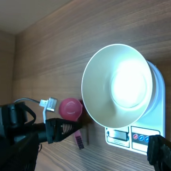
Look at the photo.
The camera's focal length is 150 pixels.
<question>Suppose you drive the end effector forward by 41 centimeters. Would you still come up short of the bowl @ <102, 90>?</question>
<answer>No</answer>
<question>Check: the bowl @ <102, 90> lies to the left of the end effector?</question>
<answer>No</answer>
